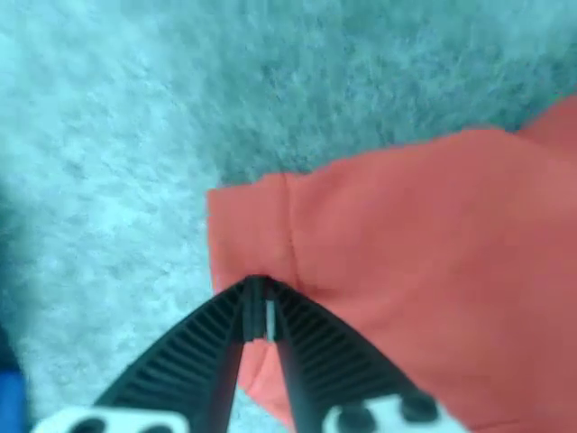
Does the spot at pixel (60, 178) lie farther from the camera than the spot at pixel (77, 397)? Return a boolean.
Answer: false
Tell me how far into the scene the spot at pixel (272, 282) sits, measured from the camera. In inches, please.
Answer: approx. 5.1 inches
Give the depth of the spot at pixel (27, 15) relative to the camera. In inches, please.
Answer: approx. 4.7 inches
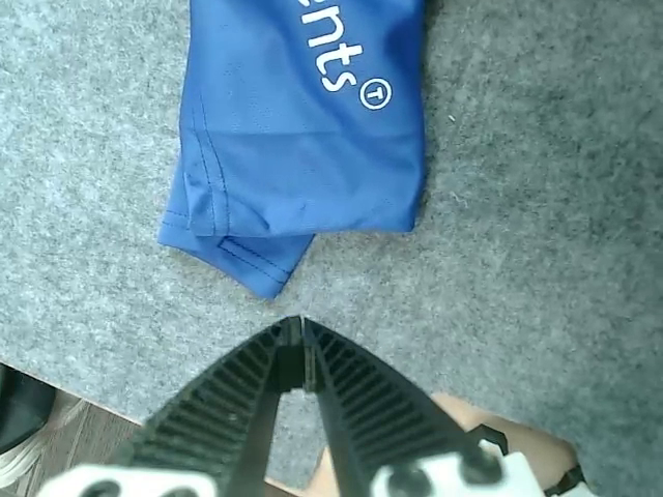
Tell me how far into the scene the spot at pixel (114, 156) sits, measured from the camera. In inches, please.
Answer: approx. 9.5 inches
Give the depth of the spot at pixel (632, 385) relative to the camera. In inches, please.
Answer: approx. 9.1 inches
